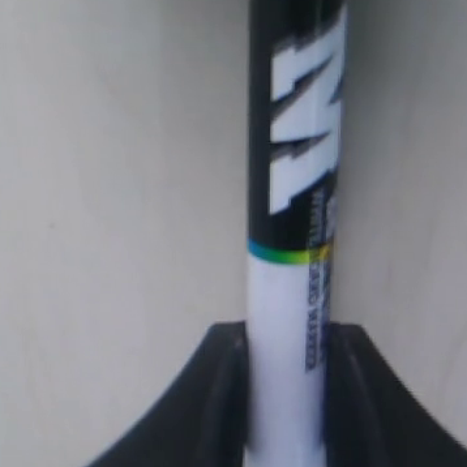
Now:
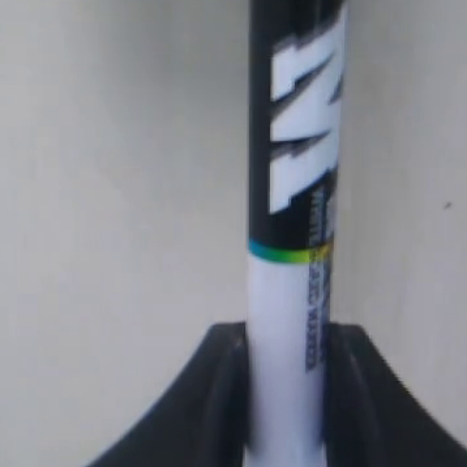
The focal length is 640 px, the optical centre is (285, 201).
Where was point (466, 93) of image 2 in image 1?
out of view
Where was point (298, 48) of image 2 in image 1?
moved
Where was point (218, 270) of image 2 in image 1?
[230, 238]
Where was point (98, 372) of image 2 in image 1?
[72, 361]
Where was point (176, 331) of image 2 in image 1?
[173, 314]
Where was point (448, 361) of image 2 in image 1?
out of view
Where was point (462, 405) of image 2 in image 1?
out of view
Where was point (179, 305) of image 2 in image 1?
[178, 281]
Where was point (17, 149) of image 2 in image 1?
out of view
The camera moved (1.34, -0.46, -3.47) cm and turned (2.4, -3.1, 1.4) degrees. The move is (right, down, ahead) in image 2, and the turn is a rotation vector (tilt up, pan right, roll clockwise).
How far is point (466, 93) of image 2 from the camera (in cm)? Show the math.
Match in image 1: out of view, so can't triangulate
Estimated depth ≈ 13.4 cm
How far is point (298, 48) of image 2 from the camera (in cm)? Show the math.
Match in image 1: it moved, so can't triangulate
Estimated depth ≈ 8.2 cm
